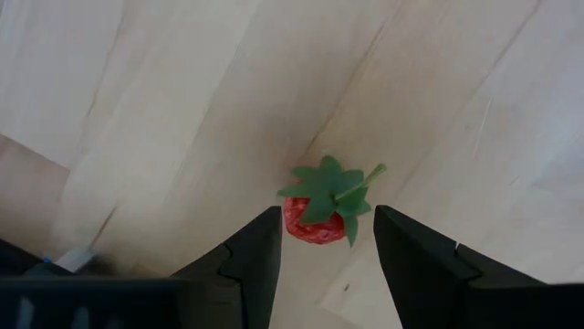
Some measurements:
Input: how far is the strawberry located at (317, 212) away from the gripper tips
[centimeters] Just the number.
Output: 0.5
